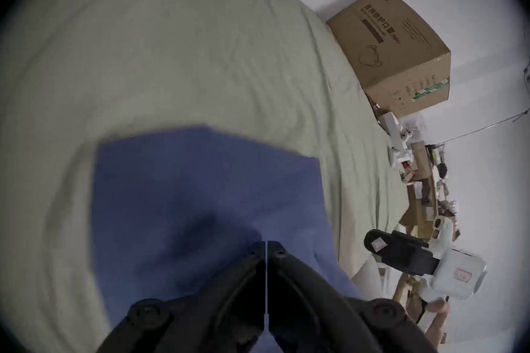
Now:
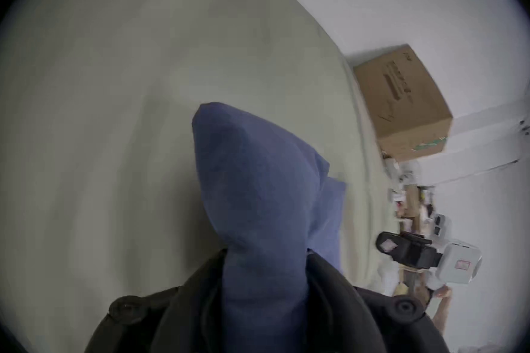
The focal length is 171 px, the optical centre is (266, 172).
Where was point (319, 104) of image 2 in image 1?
[212, 34]
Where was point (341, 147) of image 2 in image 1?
[260, 79]
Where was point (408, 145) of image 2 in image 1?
[405, 94]
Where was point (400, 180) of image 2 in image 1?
[403, 137]
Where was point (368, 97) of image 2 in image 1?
[347, 46]
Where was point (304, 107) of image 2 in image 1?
[168, 40]
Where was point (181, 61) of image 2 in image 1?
out of view
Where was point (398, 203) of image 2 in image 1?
[403, 163]
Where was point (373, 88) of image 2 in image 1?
[351, 36]
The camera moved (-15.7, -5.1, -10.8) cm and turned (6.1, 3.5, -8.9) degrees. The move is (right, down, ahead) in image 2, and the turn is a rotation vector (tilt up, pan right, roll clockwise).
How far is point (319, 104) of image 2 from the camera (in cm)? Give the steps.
Same point in image 1: (212, 34)
Lens distortion: too large to triangulate
Depth by eye ≈ 29.9 cm
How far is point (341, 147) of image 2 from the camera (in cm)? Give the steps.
Same point in image 1: (260, 79)
Lens distortion: too large to triangulate
Depth by eye ≈ 32.9 cm
